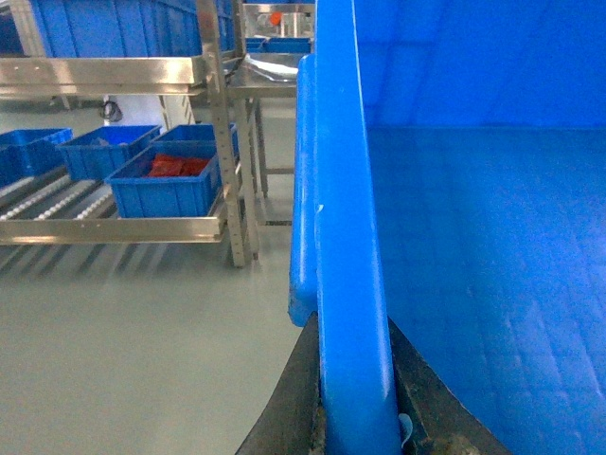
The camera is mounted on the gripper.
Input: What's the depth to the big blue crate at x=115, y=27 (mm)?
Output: 1037
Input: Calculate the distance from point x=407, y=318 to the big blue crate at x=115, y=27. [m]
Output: 1.172
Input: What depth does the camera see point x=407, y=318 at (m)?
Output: 0.247
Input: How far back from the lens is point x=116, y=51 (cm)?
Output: 106.7
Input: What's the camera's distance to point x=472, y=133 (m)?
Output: 0.326
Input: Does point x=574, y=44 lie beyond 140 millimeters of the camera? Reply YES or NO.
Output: YES.
